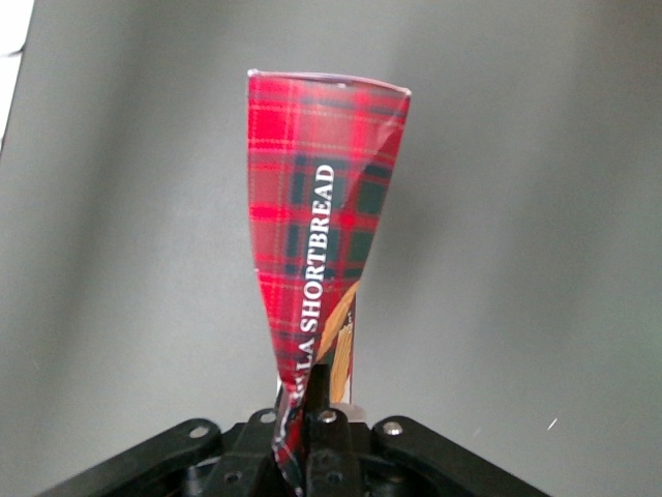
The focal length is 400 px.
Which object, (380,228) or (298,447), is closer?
(298,447)

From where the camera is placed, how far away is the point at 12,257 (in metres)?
0.479

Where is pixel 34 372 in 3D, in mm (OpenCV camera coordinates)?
(-376, 149, 501)

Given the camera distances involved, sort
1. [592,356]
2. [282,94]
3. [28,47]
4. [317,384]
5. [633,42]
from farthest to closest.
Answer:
[592,356] > [633,42] > [28,47] > [317,384] > [282,94]

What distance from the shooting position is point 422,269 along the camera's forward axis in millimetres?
514

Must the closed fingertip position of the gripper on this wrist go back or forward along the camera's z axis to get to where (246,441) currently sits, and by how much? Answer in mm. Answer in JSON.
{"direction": "back", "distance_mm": 58}

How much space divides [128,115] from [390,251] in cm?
35.0

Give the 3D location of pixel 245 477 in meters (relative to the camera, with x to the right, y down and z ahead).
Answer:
(-0.019, 0.048, 0.085)

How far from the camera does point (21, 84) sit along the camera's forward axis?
451 millimetres

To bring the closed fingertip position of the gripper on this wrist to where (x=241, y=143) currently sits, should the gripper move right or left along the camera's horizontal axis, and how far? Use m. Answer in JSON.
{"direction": "left", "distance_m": 0.098}

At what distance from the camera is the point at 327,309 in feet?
0.369

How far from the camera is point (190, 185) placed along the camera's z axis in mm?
480

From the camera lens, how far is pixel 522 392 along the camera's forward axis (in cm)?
55.1

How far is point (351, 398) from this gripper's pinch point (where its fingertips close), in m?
0.397

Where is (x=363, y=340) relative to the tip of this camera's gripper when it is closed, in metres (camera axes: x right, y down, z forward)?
(0.050, 0.060, 0.359)

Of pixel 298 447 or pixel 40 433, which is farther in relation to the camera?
pixel 40 433

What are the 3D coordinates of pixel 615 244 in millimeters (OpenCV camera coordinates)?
(372, -12, 526)

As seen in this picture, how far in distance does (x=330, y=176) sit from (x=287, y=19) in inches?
17.11

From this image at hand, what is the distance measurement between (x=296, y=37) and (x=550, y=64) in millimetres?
309

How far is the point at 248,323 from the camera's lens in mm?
510

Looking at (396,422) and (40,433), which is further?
(40,433)

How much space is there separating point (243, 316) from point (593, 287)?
0.463 metres

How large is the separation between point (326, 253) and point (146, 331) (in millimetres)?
469

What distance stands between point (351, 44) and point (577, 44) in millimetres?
275

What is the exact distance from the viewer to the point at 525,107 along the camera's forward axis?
49.0cm

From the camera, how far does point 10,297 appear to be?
48.6cm

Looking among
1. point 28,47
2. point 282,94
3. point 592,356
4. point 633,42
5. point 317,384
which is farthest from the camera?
point 592,356
